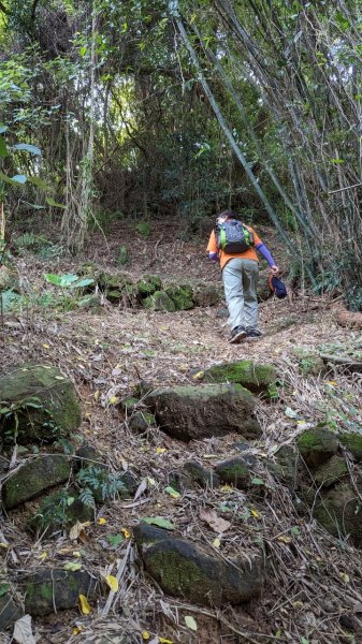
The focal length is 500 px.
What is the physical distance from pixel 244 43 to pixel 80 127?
3755 millimetres

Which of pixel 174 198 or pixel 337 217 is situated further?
pixel 174 198

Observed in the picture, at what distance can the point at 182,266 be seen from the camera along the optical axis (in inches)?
364

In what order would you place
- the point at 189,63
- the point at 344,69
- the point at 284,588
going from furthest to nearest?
the point at 189,63 > the point at 344,69 > the point at 284,588

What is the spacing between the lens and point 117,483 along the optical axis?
8.53 feet

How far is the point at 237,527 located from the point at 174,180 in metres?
9.08

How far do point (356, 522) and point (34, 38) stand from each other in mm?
9652

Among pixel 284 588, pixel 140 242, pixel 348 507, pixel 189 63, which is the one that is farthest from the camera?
pixel 140 242

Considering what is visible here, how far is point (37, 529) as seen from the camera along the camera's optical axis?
229cm

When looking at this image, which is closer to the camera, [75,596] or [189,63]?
[75,596]

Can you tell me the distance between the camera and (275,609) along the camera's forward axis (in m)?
2.32

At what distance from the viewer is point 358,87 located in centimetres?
516

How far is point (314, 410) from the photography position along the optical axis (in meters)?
3.57

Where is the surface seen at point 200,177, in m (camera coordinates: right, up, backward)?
(0.40, 2.98, -10.27)

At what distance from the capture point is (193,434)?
3.20 metres

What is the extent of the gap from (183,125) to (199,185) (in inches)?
52.2

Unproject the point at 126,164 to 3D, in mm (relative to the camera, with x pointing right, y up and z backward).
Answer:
(-1207, 3466, -10961)

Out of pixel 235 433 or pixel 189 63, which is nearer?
pixel 235 433

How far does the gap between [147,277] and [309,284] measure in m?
2.42

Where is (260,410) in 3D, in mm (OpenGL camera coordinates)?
(552, -616, -3457)

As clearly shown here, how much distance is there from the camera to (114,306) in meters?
6.83

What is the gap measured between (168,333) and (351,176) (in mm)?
2696

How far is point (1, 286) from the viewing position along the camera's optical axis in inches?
201
